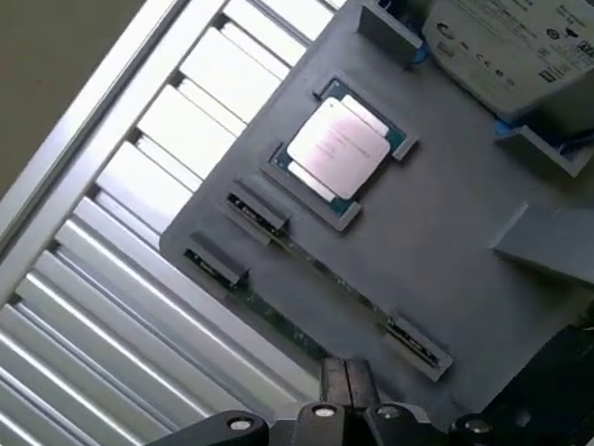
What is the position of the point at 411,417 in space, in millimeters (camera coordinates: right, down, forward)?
(25, 42, 109)

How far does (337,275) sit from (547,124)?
0.414 ft

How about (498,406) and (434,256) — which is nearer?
(498,406)

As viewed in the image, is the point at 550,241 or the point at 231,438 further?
the point at 550,241

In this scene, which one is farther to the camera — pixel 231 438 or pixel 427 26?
pixel 427 26

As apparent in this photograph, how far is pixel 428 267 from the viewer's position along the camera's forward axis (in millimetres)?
277

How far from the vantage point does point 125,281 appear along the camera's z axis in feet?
0.972

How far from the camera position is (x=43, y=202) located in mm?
297

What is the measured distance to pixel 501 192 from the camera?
273 millimetres

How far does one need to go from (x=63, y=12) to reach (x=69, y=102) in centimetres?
21.3

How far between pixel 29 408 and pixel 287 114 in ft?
0.758

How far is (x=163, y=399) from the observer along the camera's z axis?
0.299 m

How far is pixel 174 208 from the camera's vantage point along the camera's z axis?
0.956 feet

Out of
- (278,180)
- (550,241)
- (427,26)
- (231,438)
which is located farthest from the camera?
(278,180)

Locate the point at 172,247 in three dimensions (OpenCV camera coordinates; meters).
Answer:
(-0.069, 0.014, 0.287)

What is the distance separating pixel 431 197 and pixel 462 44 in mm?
81

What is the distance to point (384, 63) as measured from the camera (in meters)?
0.273

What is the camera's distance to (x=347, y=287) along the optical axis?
0.274 metres

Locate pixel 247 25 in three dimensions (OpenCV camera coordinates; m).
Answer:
(-0.027, -0.109, 0.285)

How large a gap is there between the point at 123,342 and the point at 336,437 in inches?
9.06

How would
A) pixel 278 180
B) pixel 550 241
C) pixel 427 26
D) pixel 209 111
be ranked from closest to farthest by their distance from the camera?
pixel 550 241, pixel 427 26, pixel 278 180, pixel 209 111

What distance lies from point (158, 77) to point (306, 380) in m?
0.190

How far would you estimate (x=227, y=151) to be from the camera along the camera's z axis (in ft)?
0.925
